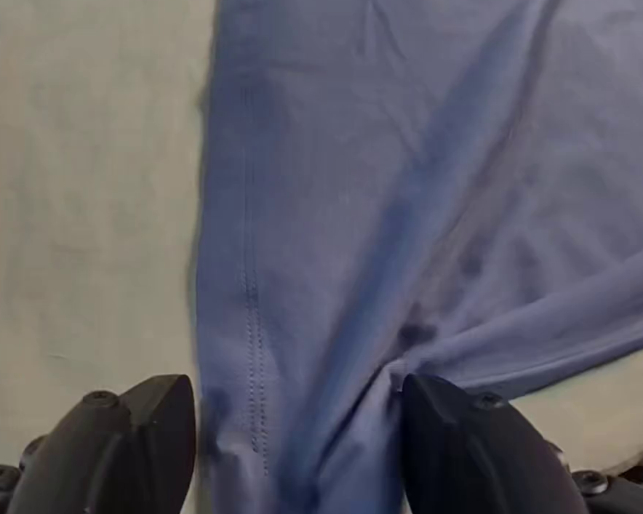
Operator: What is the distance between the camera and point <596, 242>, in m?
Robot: 0.167 meters
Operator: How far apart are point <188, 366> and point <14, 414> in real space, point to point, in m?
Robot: 0.069 meters
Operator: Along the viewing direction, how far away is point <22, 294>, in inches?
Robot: 5.2 inches
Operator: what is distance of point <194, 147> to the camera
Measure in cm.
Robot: 16.0 centimeters
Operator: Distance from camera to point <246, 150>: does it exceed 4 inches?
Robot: yep
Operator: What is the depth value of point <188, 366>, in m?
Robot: 0.134 meters
